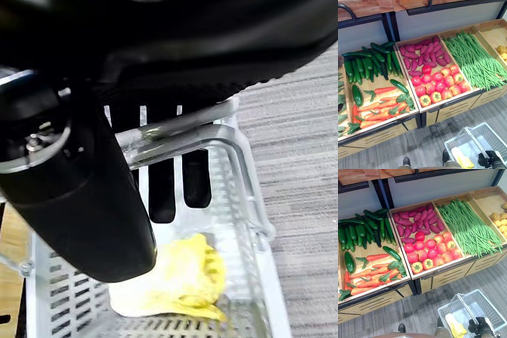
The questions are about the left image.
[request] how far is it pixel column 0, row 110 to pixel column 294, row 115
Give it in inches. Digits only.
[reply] 31.4
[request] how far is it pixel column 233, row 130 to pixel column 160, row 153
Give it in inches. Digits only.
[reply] 1.4
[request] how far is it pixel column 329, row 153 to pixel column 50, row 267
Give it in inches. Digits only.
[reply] 27.8
